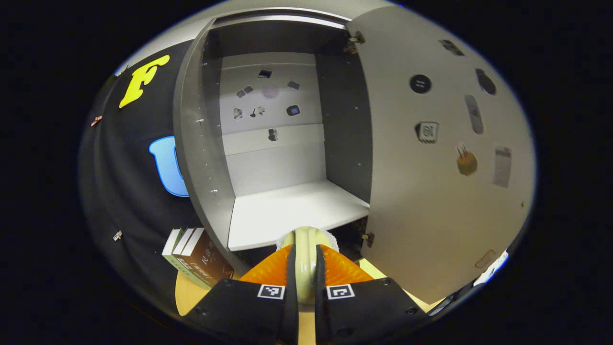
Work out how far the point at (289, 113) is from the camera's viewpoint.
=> Approx. 0.514 m
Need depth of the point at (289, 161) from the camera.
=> Approx. 0.556 m
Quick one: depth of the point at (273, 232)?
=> Approx. 0.303 m
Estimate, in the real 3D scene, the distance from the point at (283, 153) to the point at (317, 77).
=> Approx. 0.377 m
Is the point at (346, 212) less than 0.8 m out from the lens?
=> Yes
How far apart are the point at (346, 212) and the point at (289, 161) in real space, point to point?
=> Approx. 0.298 m
